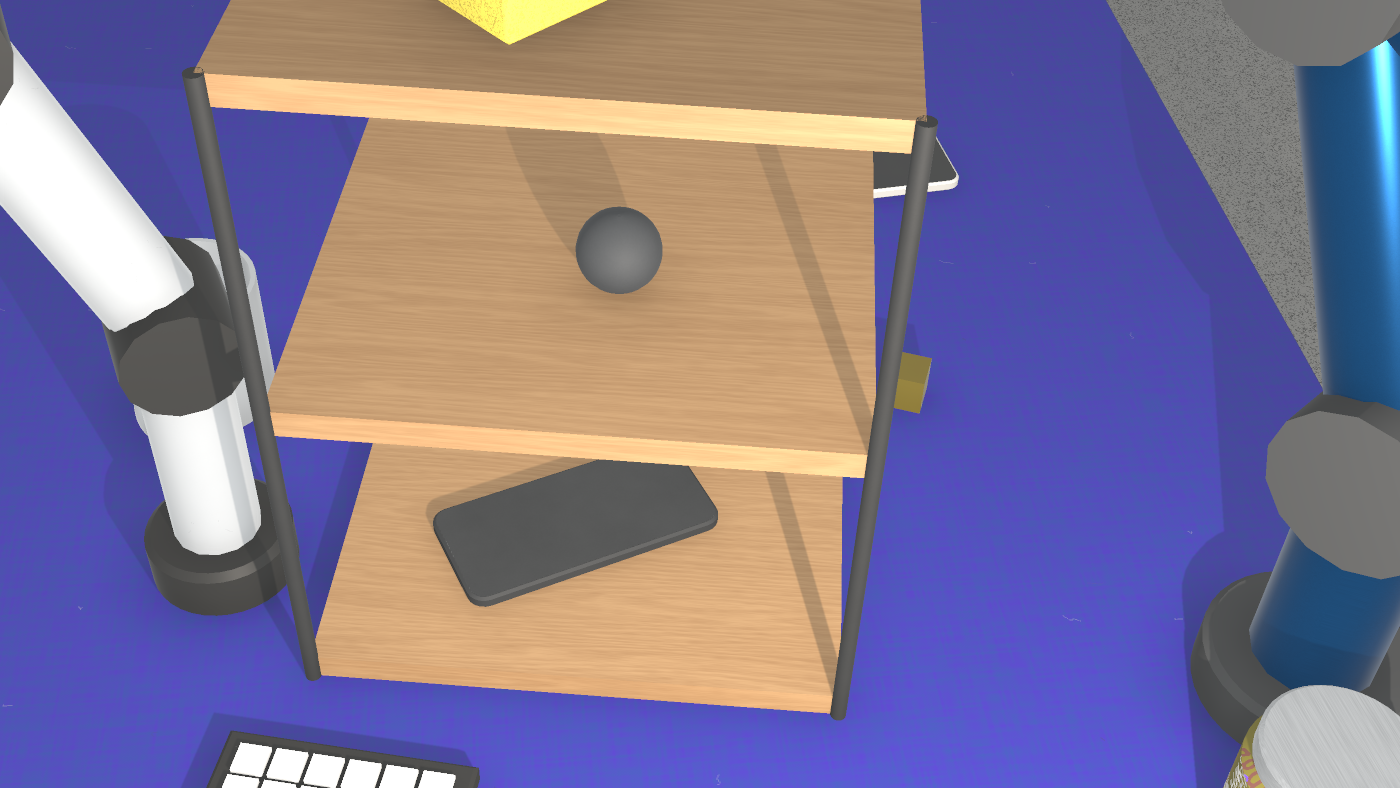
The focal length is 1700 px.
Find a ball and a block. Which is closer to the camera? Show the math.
Ball: pixel (619, 250), depth: about 81.4 cm
Block: pixel (912, 382), depth: about 105.7 cm
Compare the depths: 81.4 < 105.7
Closer to the camera: ball
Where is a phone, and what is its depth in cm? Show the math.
Location: (569, 525)
Opposite edges: (450, 563), (697, 480)
Apparent size = sqrt((697 - 450)^2 + (563 - 480)^2) = 261 px
Real size: about 15.2 cm
Distance = focal length * real size / apparent size = 1700 * 15.2 / 261 = 99.0 cm
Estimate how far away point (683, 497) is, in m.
0.981
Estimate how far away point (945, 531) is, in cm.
100.1
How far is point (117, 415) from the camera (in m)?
1.048
